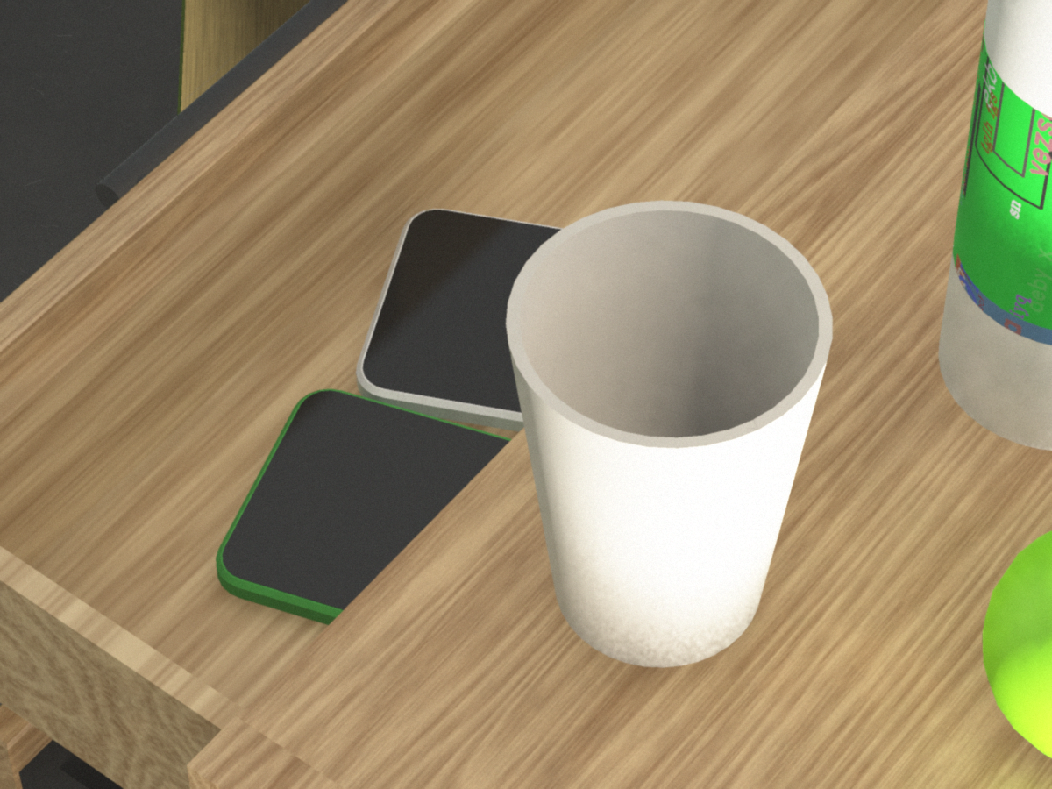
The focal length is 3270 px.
Comparing the spot at (895, 39) with the spot at (584, 662), the object at greater depth is the spot at (895, 39).
The distance from the cup at (664, 366) to the spot at (380, 41) is twenty-two centimetres.
Seen from the camera, the cup at (664, 366) lies at a depth of seventy-eight centimetres.
Compared with the spot at (1038, 630), the spot at (380, 41) is farther from the lens by twenty-three centimetres.
The spot at (894, 285) appears at a camera distance of eighty-six centimetres.
Going straight from the spot at (1038, 630) to the spot at (763, 531) covers seven centimetres.
From the lens, the spot at (480, 474) is about eighty-two centimetres away.
